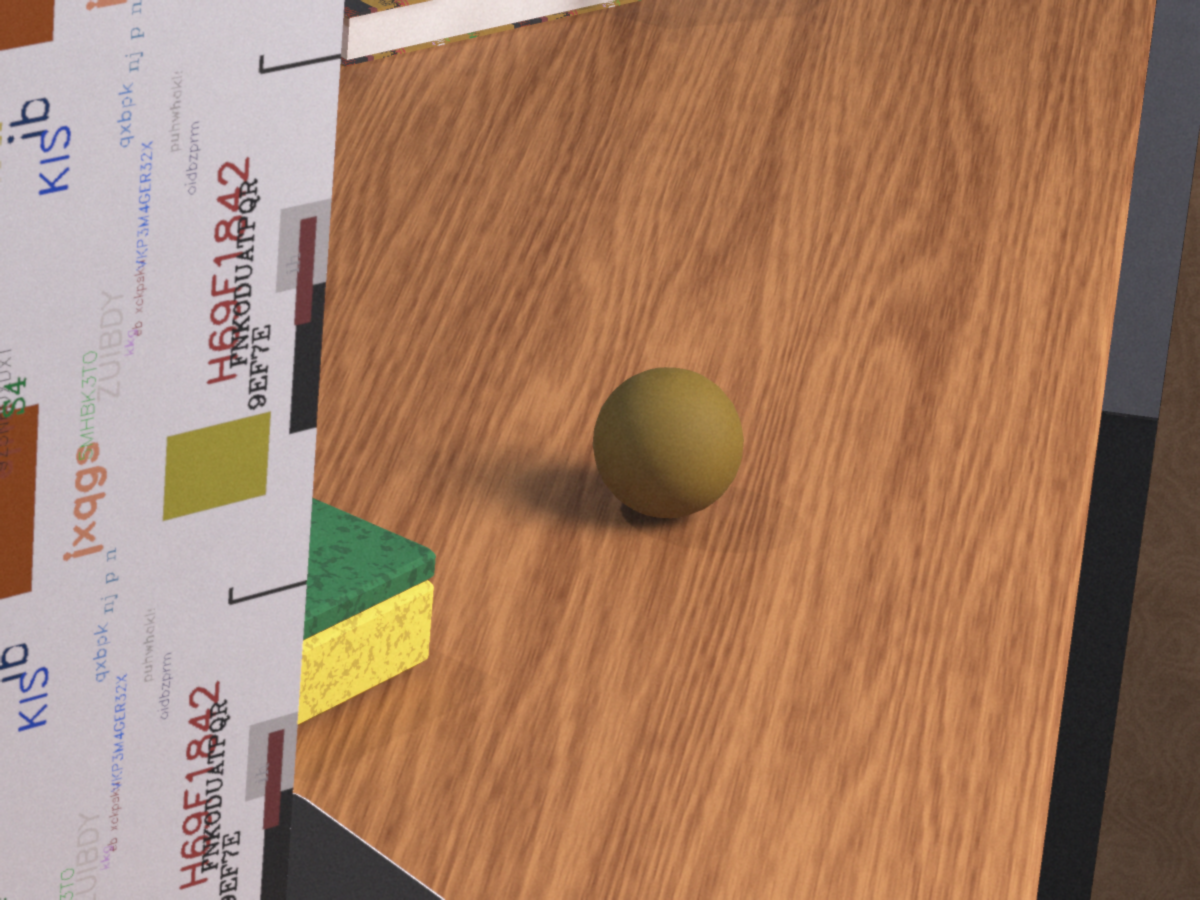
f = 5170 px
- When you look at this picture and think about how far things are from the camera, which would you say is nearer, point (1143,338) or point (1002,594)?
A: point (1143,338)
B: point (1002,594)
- B
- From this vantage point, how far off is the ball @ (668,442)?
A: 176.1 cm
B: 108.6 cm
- B
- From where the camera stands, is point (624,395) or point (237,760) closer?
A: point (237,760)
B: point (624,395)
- A
